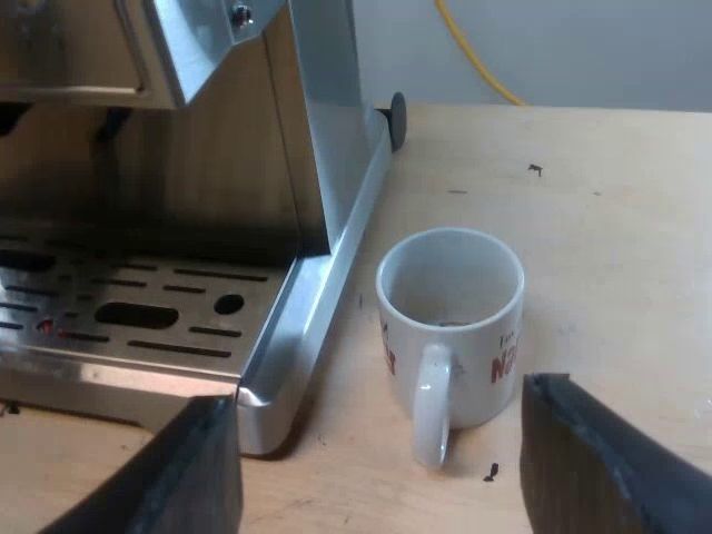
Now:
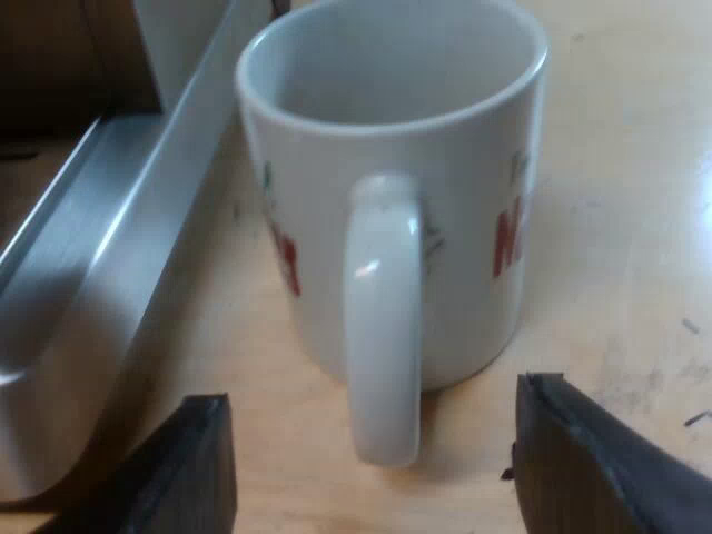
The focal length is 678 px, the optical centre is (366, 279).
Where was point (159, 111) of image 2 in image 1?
[327, 254]
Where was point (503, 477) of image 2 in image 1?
[485, 480]
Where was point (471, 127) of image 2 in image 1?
[478, 329]
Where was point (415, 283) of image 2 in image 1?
[444, 397]
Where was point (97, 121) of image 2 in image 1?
[296, 259]
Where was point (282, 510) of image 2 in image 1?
[375, 478]
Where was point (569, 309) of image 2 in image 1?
hidden
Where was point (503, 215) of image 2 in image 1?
[496, 360]
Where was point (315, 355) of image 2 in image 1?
[398, 401]
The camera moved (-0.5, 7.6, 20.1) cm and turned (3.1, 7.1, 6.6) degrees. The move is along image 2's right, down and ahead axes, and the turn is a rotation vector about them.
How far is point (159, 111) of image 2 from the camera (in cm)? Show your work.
Match in image 1: (327, 254)
Lens distortion: small
With the camera's turn undone = (327, 254) rotated by (-3.1, -7.1, -6.6) degrees = (241, 300)
Disparity in y = 300 - 111 = 189 px
Pixels from centre = 300 - 279 = 21 px
Depth = (focal length × move down - pixels from centre × move ahead) / disparity = (678 × 7.6 - 21 × 20.1) / 189 = (5152.8 - 422.1) / 189 = 4730.7 / 189 = 25.0 cm
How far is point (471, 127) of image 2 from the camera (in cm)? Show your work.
Match in image 1: (478, 329)
Lens distortion: small
With the camera's turn undone = (478, 329) rotated by (-3.1, -7.1, -6.6) degrees = (401, 357)
Disparity in y = 357 - 127 = 230 px
Pixels from centre = 357 - 279 = 78 px
Depth = (focal length × move down - pixels from centre × move ahead) / disparity = (678 × 7.6 - 78 × 20.1) / 230 = (5152.8 - 1567.8) / 230 = 3585 / 230 = 15.6 cm
